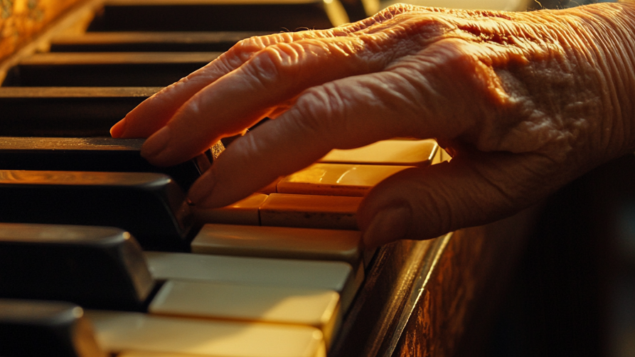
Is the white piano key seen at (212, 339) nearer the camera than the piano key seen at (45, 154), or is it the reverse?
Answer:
white piano key
